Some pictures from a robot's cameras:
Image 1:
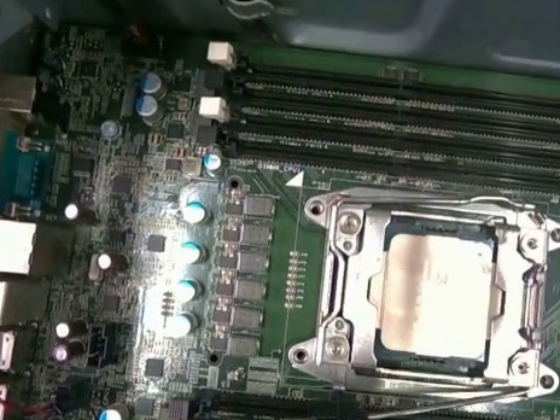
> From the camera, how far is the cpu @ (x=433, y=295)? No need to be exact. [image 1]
7 inches
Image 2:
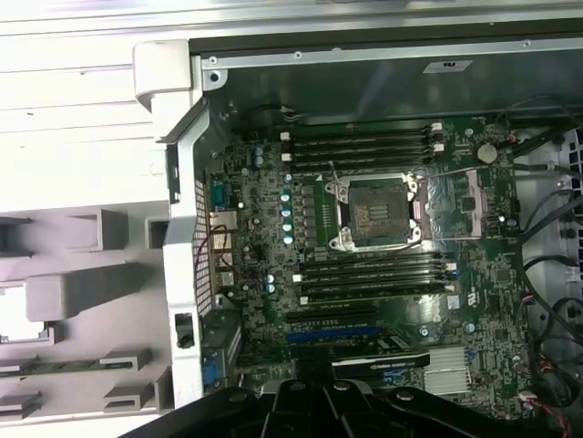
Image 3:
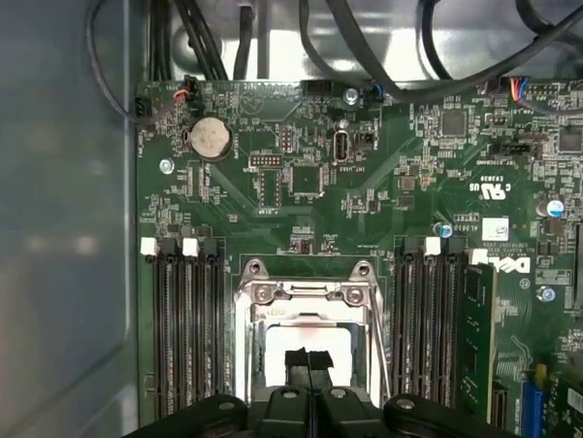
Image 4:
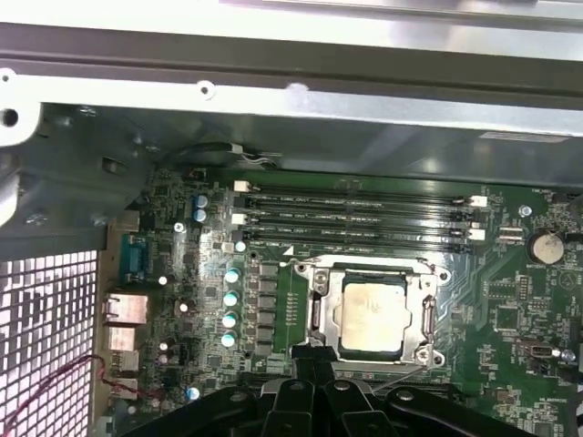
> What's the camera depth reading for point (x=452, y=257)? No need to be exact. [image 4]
9 inches
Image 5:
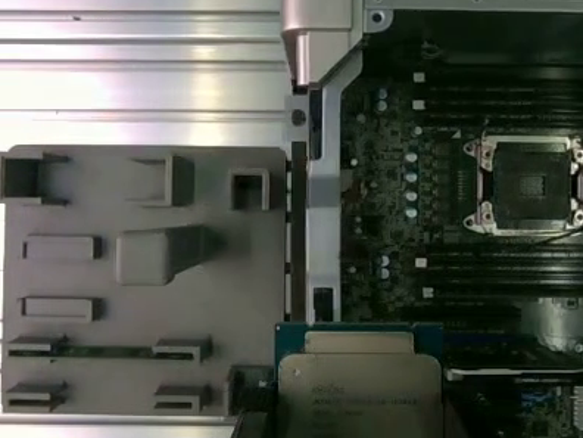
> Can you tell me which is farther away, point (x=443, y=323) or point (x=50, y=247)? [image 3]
Point (x=443, y=323)
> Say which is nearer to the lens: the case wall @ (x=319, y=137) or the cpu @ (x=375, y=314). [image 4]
The case wall
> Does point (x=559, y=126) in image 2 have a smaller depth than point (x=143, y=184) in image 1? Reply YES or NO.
NO
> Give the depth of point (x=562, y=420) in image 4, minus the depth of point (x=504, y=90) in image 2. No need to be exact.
-2 inches
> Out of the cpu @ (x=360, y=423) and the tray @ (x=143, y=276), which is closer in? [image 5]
The cpu
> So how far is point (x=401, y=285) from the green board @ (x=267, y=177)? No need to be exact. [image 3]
3 inches
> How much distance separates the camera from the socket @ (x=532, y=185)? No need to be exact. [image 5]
17 inches
